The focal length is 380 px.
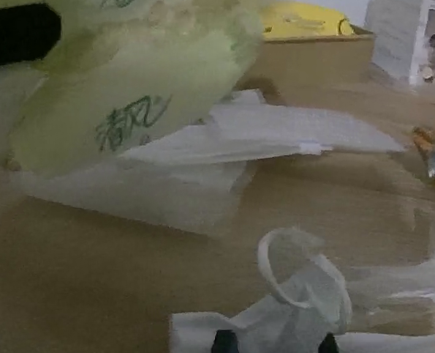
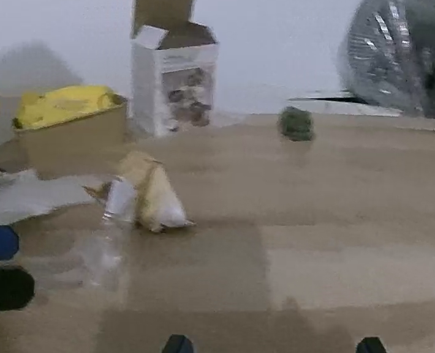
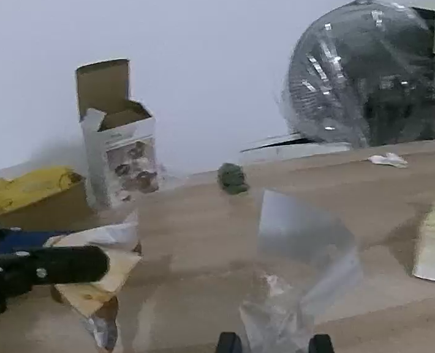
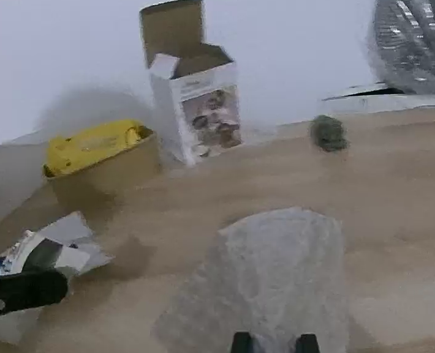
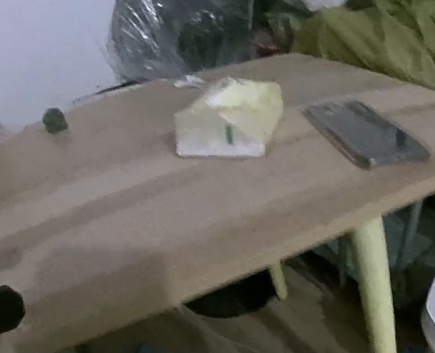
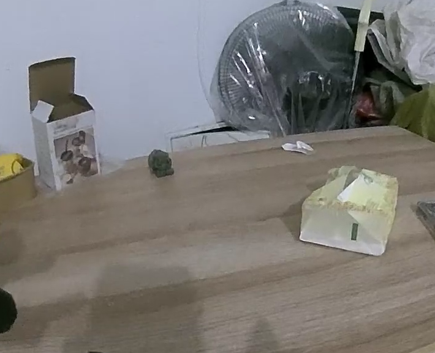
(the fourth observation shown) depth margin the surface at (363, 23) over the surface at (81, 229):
337mm
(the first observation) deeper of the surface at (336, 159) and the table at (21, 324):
The surface at (336, 159)
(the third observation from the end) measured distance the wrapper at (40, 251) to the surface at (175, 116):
313mm
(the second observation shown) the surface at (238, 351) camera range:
186mm
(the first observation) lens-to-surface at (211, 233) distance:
191mm
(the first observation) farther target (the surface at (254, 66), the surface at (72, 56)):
The surface at (254, 66)
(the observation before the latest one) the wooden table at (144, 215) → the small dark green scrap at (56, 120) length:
374mm
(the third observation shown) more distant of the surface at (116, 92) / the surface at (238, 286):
The surface at (116, 92)
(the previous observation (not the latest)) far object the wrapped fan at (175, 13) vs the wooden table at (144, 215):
The wrapped fan
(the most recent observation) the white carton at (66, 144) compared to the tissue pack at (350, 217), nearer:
The tissue pack
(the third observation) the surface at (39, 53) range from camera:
742mm
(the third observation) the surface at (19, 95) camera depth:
750mm
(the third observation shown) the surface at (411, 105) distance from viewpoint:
713mm
